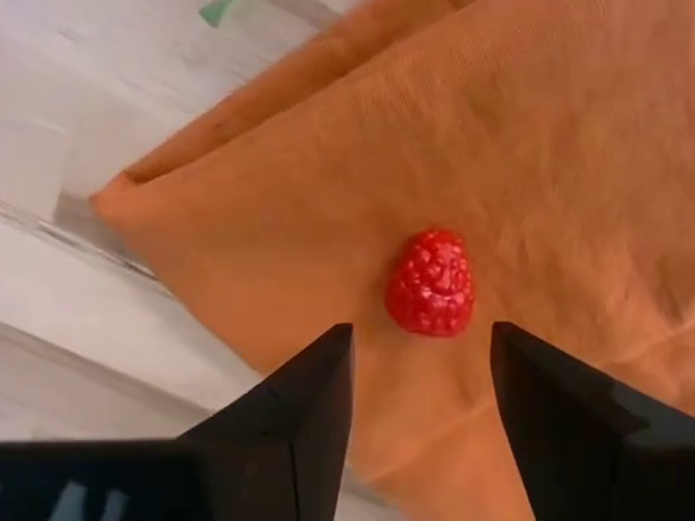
What's the camera's distance to the orange cloth seen at x=604, y=132? [inches] -> 4.3 inches
How much is the width of the red raspberry seen at x=430, y=291? [inches] -> 0.8 inches
Give me the range from the camera to the red raspberry seen at x=430, y=291. [inches] -> 4.7 inches
